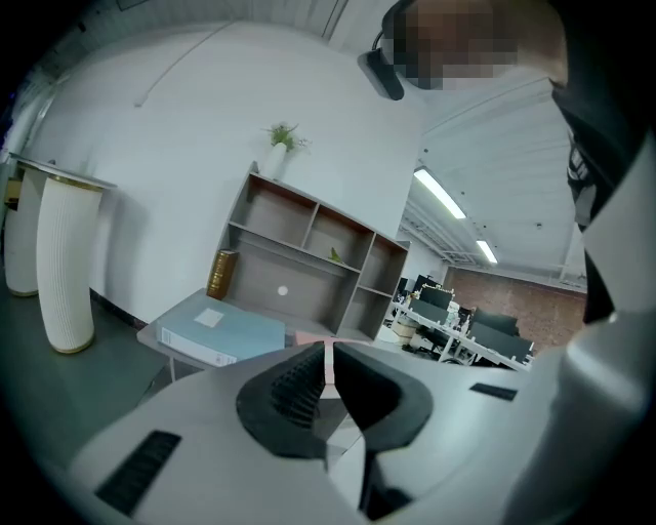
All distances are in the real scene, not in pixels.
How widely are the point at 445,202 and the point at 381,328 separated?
192.1 cm

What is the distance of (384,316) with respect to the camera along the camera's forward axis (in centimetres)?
81.3

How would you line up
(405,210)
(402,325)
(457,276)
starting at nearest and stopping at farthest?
(402,325)
(405,210)
(457,276)

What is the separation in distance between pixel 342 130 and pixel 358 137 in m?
0.103

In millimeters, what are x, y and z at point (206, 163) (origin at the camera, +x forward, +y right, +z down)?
(549, -583, -488)

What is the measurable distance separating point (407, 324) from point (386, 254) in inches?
99.76

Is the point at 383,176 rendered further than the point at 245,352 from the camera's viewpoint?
Yes

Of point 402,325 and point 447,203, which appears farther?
point 402,325

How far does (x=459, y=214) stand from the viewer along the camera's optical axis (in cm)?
183.7

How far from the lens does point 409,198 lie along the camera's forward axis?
8.850ft

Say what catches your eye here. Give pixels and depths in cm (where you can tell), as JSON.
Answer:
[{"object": "blue binder", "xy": [220, 334], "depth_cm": 31.9}, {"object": "table", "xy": [151, 335]}]

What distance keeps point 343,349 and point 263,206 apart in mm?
725

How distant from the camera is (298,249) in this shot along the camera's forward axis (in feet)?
2.016

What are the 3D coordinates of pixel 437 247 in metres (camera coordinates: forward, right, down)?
(3.978, 3.218, -0.504)

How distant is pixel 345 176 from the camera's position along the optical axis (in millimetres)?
779

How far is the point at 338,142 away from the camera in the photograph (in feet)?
2.414

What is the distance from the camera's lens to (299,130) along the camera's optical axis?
2.173ft

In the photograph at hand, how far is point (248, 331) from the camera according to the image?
1.279 ft
